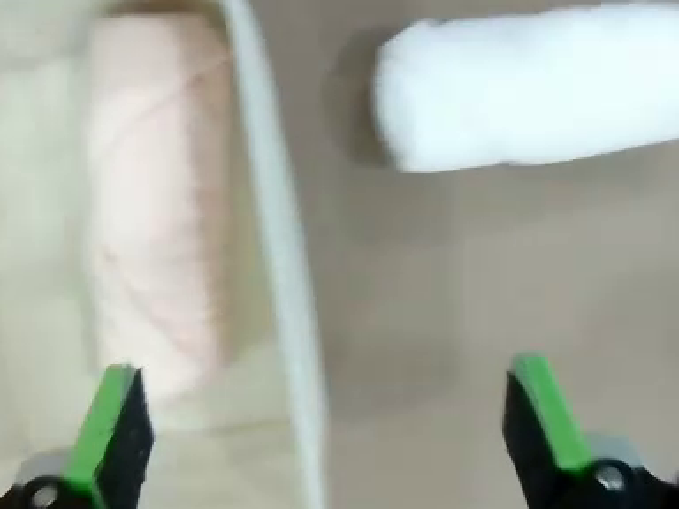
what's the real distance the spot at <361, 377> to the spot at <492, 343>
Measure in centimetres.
9.1 centimetres.
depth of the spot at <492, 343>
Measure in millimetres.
424 millimetres.
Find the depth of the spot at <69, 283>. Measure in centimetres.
38.4 centimetres.
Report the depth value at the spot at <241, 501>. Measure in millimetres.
333 millimetres.
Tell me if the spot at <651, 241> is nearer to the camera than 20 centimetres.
No.
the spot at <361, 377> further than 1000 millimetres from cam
No.
